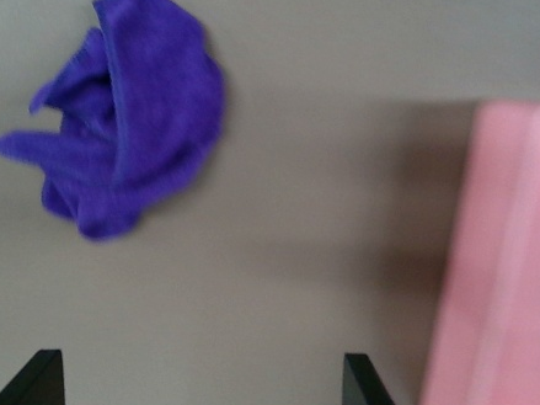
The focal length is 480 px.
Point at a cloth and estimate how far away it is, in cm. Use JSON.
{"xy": [139, 97], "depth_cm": 32.4}
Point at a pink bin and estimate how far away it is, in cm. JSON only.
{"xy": [529, 353], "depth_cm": 40.9}
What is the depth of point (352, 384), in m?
0.133
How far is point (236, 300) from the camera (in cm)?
41.6
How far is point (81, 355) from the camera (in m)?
0.442
